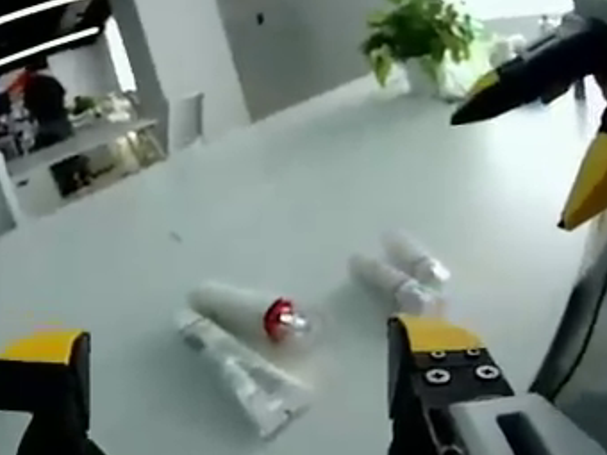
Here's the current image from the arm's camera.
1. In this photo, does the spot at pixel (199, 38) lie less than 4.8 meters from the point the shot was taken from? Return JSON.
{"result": true}
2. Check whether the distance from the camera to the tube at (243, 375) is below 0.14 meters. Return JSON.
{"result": false}
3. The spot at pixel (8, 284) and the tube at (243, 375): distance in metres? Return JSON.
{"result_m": 0.59}
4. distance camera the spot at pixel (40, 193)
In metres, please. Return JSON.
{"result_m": 1.94}
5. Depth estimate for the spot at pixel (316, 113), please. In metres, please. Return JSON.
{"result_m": 1.28}
